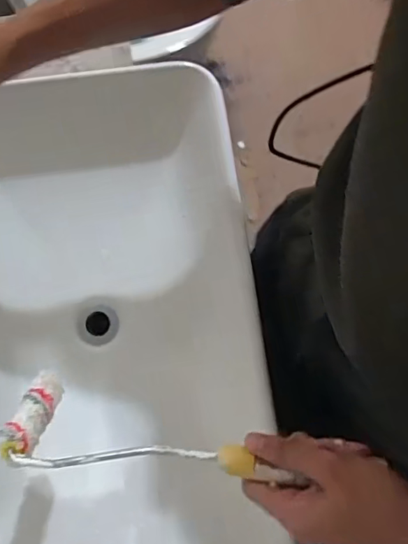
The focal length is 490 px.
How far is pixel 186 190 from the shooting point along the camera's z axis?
2.058 feet

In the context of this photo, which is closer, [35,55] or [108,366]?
[35,55]

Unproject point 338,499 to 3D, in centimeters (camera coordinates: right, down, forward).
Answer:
(8.7, 15.2, 36.4)

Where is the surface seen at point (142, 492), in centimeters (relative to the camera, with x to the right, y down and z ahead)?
(-7.5, 25.0, 57.9)

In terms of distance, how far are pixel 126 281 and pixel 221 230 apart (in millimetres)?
142

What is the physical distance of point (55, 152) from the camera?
22.66 inches

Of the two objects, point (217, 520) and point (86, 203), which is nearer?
point (217, 520)

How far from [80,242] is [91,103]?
0.588ft

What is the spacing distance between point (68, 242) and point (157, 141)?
6.83 inches

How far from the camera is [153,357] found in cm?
64.8

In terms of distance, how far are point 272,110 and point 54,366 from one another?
1.126 meters

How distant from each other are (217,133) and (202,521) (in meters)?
0.442

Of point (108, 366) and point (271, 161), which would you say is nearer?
point (108, 366)

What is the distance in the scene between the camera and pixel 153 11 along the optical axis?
1.257ft

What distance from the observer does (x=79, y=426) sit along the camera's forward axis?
603 mm

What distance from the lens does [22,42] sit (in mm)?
373

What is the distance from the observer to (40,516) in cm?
55.5

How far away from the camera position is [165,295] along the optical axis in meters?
0.657

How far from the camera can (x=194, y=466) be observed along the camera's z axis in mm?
596

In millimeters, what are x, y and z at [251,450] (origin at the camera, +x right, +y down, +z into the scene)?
(33, 135, 398)

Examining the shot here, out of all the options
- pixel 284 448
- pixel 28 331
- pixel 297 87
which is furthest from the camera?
pixel 297 87

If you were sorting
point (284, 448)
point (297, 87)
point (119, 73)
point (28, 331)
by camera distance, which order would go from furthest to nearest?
point (297, 87) > point (28, 331) > point (119, 73) > point (284, 448)

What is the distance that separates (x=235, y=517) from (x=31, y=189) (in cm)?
44.7
